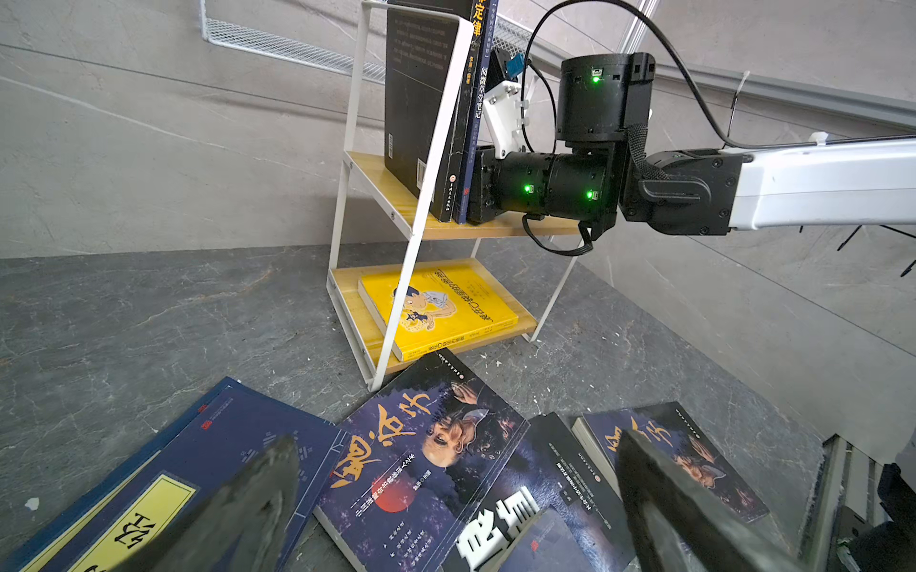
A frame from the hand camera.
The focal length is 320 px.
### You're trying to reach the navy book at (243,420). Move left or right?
left

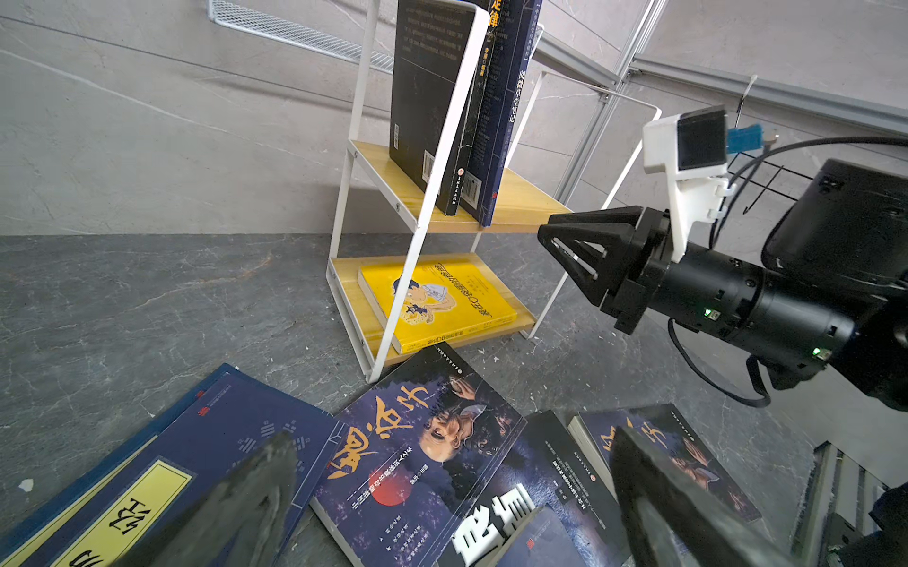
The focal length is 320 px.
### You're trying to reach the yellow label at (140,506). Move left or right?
left

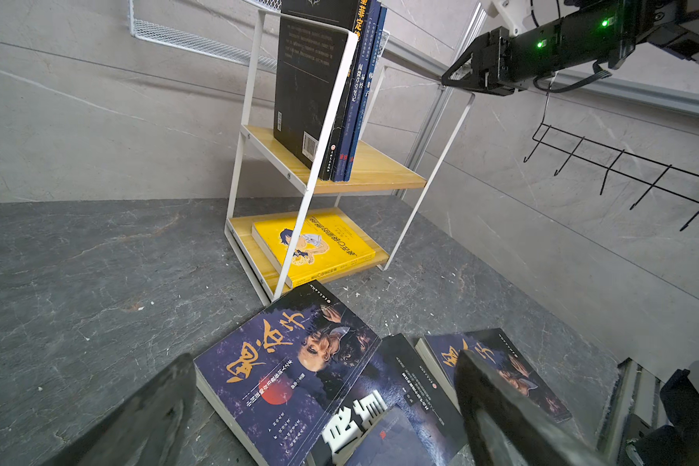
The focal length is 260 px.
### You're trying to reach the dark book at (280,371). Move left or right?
left

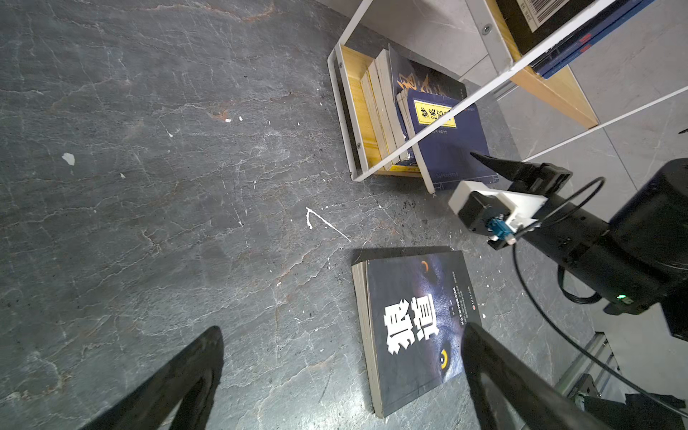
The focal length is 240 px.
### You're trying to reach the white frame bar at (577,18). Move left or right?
right

